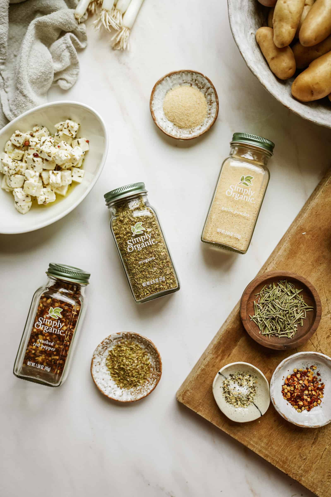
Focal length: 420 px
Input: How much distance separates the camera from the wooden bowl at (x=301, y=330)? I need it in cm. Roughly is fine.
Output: 38cm from the camera.
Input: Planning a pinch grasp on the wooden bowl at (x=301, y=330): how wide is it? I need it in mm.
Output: It's about 73mm across.
